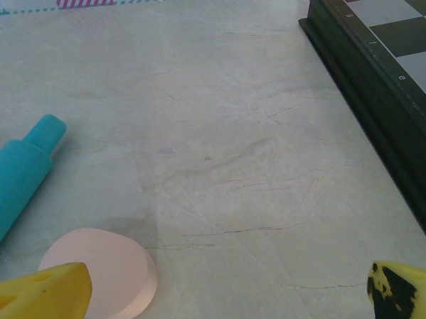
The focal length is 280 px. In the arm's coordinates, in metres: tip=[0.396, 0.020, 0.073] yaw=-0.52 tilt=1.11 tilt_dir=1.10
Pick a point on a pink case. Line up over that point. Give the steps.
Pink case: at (100, 273)
Going straight down, the gripper lands at: (240, 313)
Offset right in the image ≈ -0.067 m
Offset up in the image ≈ 0.015 m
Image right, in the arm's axes = (cos(yaw), sin(yaw)) = (cos(-0.52), sin(-0.52)) = (0.868, -0.497)
Image up, in the arm's axes = (-sin(yaw), cos(yaw)) = (0.497, 0.868)
Move = offset right · image right + offset up · image up = -0.067 · (0.868, -0.497) + 0.015 · (0.497, 0.868) = (-0.051, 0.046) m
Target = tip + move = (0.396, 0.020) + (-0.051, 0.046) = (0.345, 0.066) m
Length of the move = √((-0.051)² + 0.046²) = 0.069 m
Lined up before moving (within 0.02 m)? 0.069 ≥ 0.02, so no
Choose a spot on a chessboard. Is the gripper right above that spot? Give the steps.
Chessboard: at (384, 93)
Going straight down, the gripper lands at: (240, 313)
Offset right in the image ≈ 0.098 m
Offset up in the image ≈ 0.118 m
Image right, in the arm's axes = (cos(yaw), sin(yaw)) = (cos(-0.52), sin(-0.52)) = (0.868, -0.497)
Image up, in the arm's axes = (-sin(yaw), cos(yaw)) = (0.497, 0.868)
Move = offset right · image right + offset up · image up = 0.098 · (0.868, -0.497) + 0.118 · (0.497, 0.868) = (0.144, 0.054) m
Target = tip + move = (0.396, 0.020) + (0.144, 0.054) = (0.540, 0.074) m
Length of the move = √(0.144² + 0.054²) = 0.154 m
Lined up (within 0.02 m)? 0.154 ≥ 0.02, so no
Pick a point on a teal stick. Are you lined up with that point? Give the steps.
Teal stick: at (25, 171)
Going straight down, the gripper lands at: (240, 313)
Offset right in the image ≈ -0.138 m
Offset up in the image ≈ 0.082 m
Image right, in the arm's axes = (cos(yaw), sin(yaw)) = (cos(-0.52), sin(-0.52)) = (0.868, -0.497)
Image up, in the arm's axes = (-sin(yaw), cos(yaw)) = (0.497, 0.868)
Move = offset right · image right + offset up · image up = -0.138 · (0.868, -0.497) + 0.082 · (0.497, 0.868) = (-0.079, 0.140) m
Target = tip + move = (0.396, 0.020) + (-0.079, 0.140) = (0.317, 0.160) m
Length of the move = √((-0.079)² + 0.140²) = 0.161 m
Lined up (within 0.02 m)? 0.161 ≥ 0.02, so no
